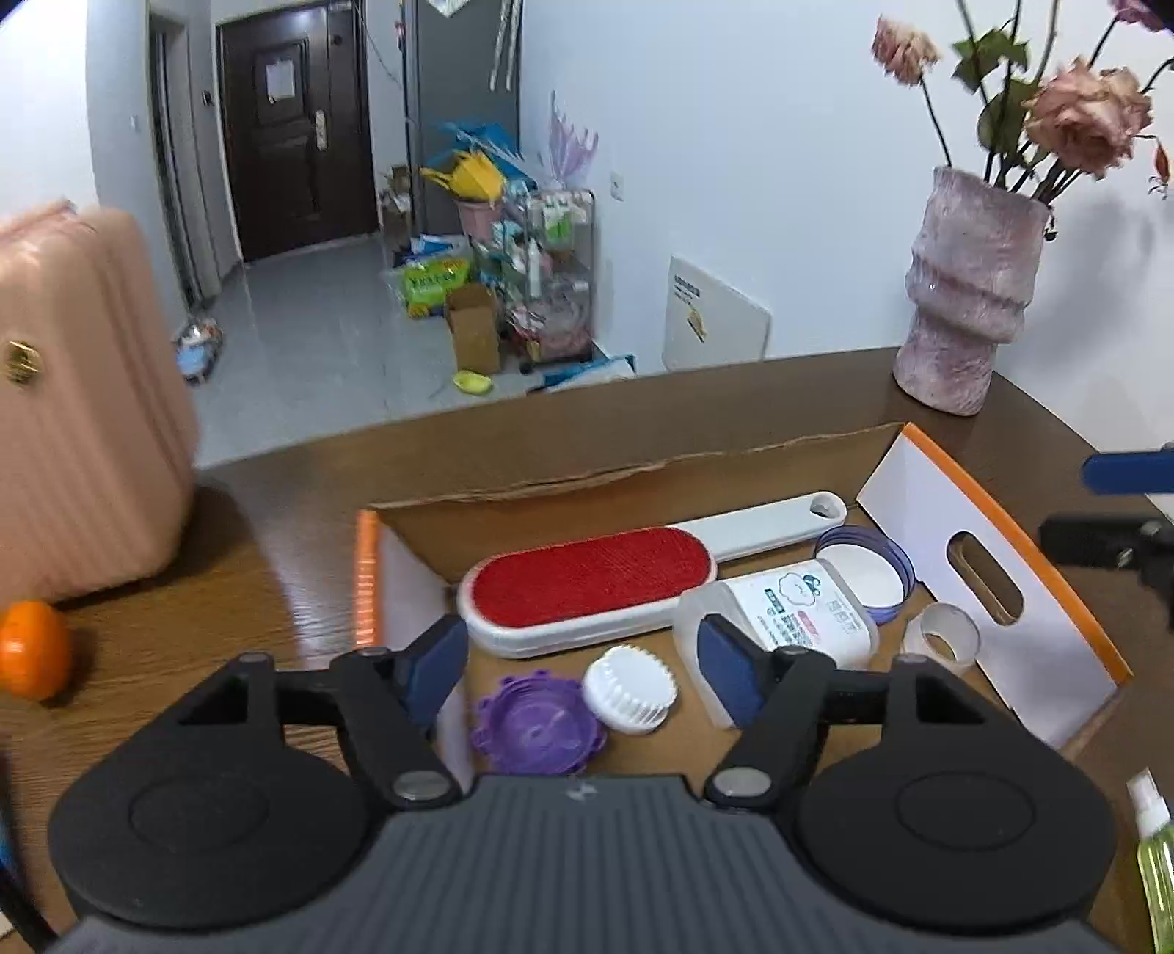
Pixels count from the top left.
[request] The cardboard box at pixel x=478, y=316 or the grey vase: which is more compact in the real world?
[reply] the grey vase
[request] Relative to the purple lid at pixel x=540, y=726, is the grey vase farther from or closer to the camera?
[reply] farther
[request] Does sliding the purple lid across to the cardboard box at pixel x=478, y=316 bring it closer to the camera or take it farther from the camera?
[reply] farther
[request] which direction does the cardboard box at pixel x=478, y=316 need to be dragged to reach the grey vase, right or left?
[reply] right
